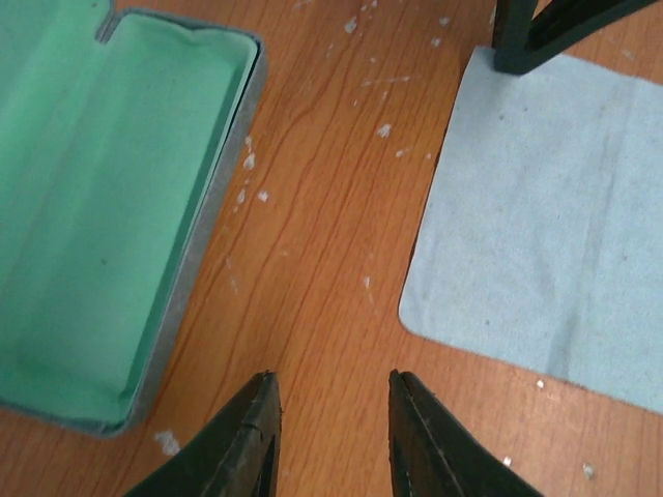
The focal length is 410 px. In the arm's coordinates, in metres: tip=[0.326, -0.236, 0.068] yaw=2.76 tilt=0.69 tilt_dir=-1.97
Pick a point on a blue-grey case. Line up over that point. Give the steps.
Blue-grey case: pixel (93, 208)
Where the gripper would land: (332, 382)
Gap right in the image ≈ -0.097 m
Gap up in the image ≈ 0.068 m
Image right, in the arm's axes = (cos(yaw), sin(yaw)) = (cos(2.76), sin(2.76)) = (-0.928, 0.372)
Image up, in the arm's axes = (-sin(yaw), cos(yaw)) = (-0.372, -0.928)
Move = gap right × image right + gap up × image up = -0.097 × (-0.928, 0.372) + 0.068 × (-0.372, -0.928) = (0.065, -0.099) m
Goal = tip + move = (0.326, -0.236) + (0.065, -0.099) = (0.391, -0.335) m
Length of the move = √(0.065² + (-0.099)²) = 0.118 m
Lined up to begin with (within 0.02 m)? 0.118 ≥ 0.02, so no
